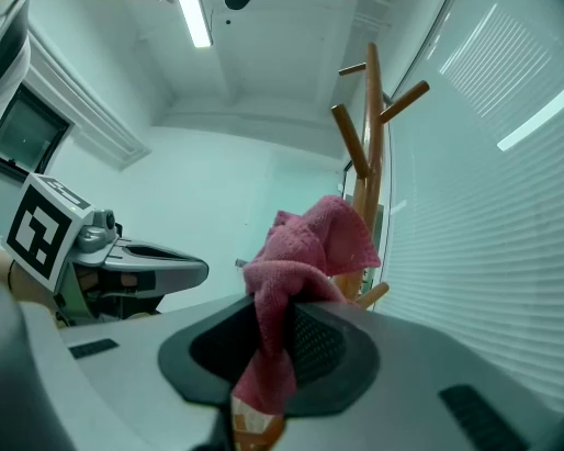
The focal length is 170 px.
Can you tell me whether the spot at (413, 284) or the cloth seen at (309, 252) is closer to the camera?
the cloth seen at (309, 252)

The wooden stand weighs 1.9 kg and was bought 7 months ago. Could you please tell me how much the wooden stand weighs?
1.9 kg

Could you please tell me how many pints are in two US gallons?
16 pints

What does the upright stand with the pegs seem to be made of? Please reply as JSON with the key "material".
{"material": "wood"}

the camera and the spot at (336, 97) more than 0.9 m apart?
yep

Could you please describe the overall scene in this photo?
The photo looks up inside a pale room with a lit ceiling lamp and a glossy panel on the right. In the foreground a dark gripper holds a pink cloth in front of a wooden stand with pegs. On the left there is robotic equipment and a white box bearing a black-and-white square marker.

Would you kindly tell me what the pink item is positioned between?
The pink cloth is between the two dark jaws of the gripper.

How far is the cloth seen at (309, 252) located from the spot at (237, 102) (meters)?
2.54 m

